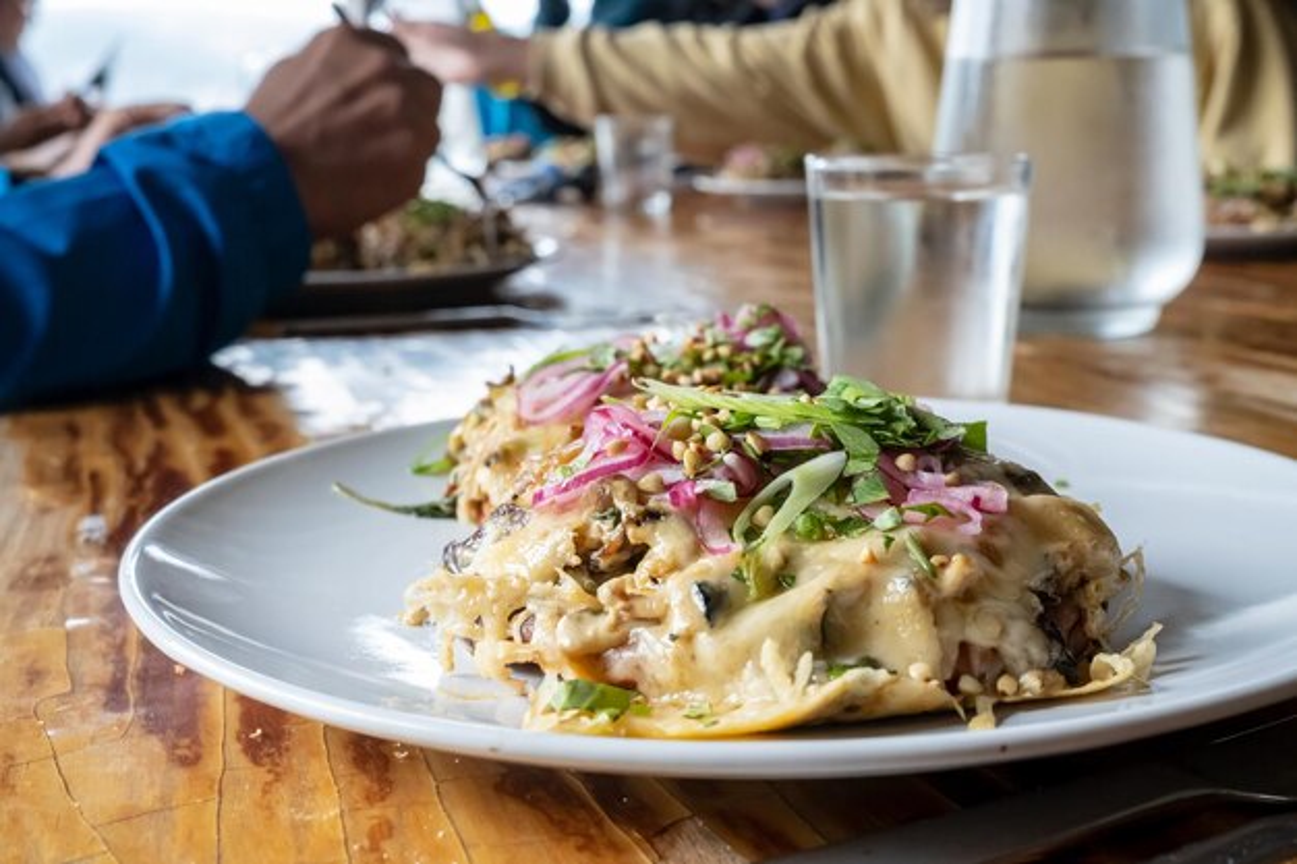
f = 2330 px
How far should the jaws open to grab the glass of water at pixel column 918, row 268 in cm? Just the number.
7.7
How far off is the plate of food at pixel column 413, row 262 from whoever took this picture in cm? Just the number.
119.3
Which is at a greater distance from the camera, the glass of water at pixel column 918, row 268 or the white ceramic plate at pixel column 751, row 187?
white ceramic plate
